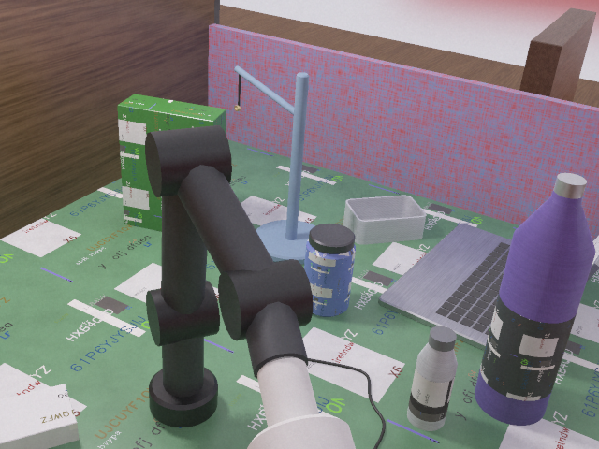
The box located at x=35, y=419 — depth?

0.791 m from the camera.

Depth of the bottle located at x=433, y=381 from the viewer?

Estimated at 0.819 m.

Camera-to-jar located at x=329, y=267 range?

The jar located at x=329, y=267 sits about 0.990 m away.

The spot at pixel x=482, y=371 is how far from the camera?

It's roughly 0.887 m from the lens.

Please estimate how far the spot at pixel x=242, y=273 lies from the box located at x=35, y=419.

The distance is about 0.343 m.

